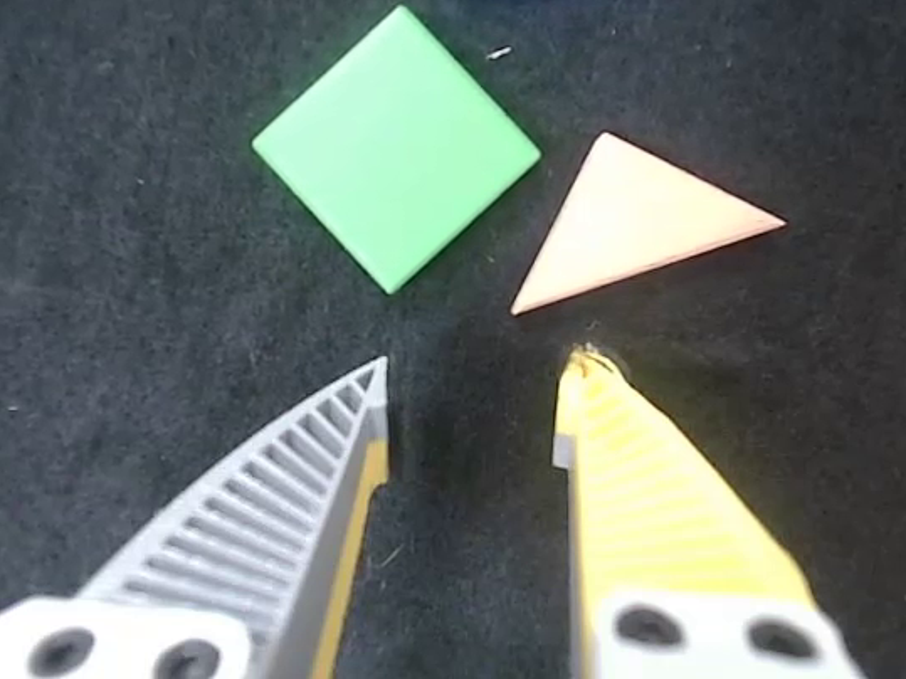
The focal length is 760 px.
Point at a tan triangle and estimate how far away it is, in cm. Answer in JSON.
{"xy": [639, 215], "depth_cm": 13.0}
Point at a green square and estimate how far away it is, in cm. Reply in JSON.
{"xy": [395, 148], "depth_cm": 12.8}
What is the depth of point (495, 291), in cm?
13.8
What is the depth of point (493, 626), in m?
0.140
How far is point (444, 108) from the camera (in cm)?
12.7
